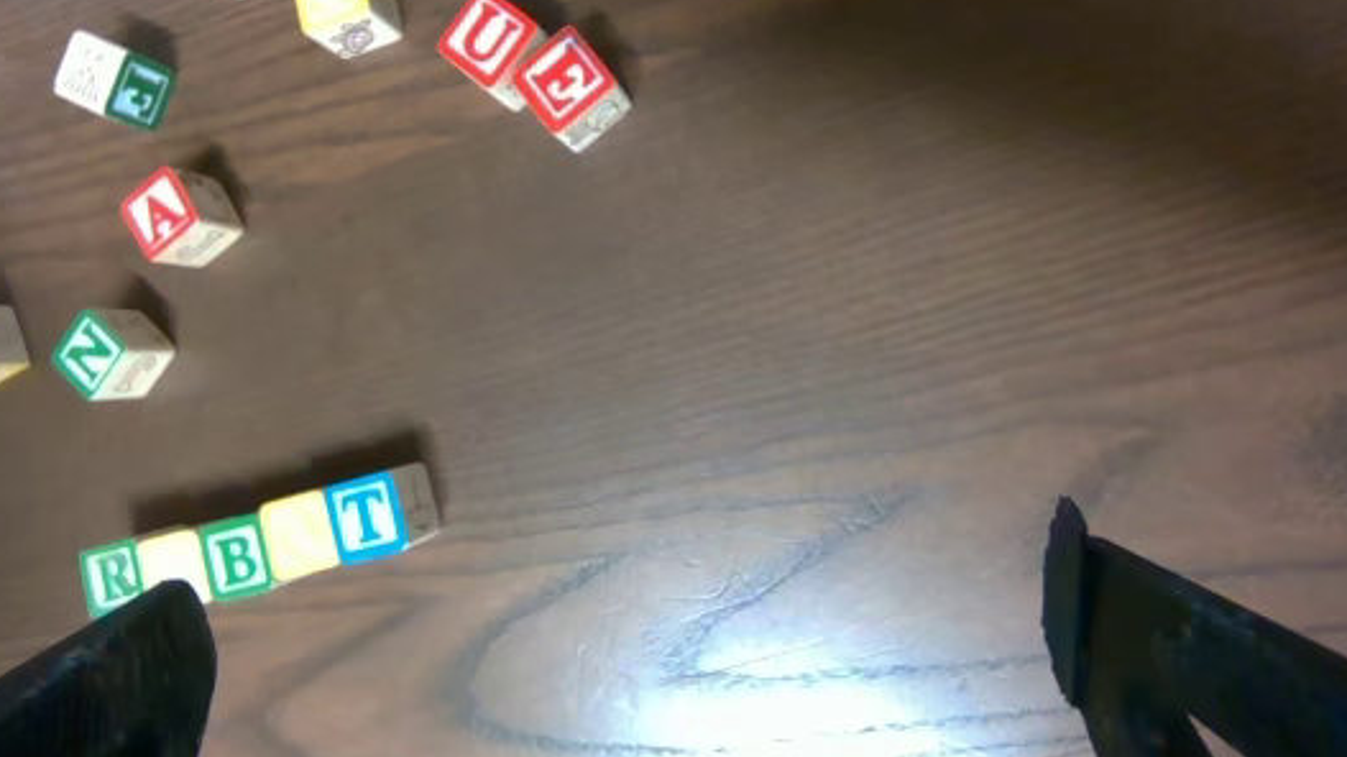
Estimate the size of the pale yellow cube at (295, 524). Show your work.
Real size ≈ 3.0 cm
Endpoints: (288, 496), (308, 573)
Size in the image = sqrt((308 - 288)^2 + (573 - 496)^2) = 80 px
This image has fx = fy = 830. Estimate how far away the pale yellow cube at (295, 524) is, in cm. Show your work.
Depth = focal length * real size / size in the image = 830 * 3.0 / 80 = 31.1 cm
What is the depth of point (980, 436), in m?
0.29
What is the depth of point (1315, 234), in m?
0.27
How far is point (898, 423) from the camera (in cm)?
29.9
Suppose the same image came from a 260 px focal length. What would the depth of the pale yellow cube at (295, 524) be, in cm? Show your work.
Depth = focal length * real size / size in the image = 260 * 3.0 / 80 = 9.8 cm
